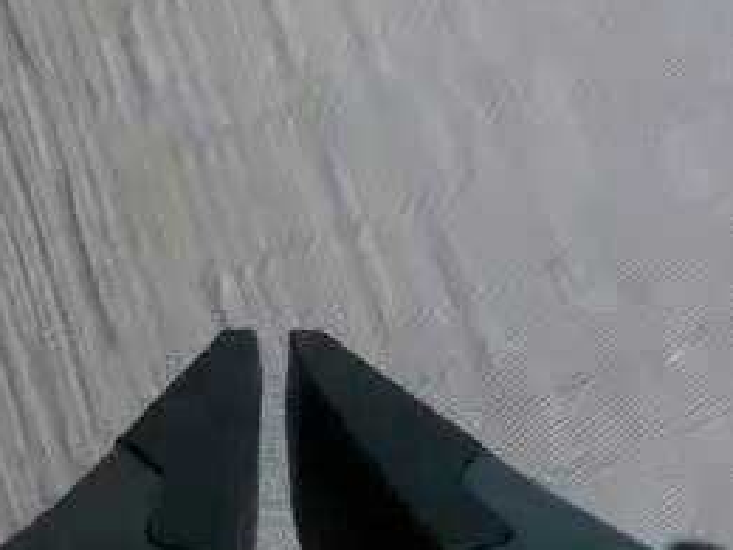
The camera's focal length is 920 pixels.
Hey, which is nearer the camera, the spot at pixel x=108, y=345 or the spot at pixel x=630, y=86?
The spot at pixel x=108, y=345
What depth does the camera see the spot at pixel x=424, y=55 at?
7.5 inches
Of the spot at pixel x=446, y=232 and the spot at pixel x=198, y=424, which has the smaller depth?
The spot at pixel x=198, y=424
